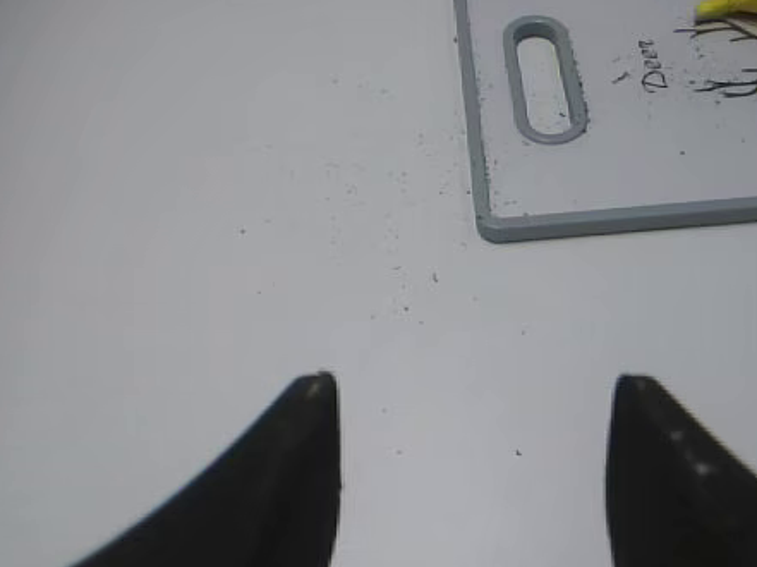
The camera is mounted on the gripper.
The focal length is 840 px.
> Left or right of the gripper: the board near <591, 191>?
right
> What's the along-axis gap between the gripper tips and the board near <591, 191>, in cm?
30.8
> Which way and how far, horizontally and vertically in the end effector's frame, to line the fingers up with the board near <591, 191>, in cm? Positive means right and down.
(6.4, 6.8)
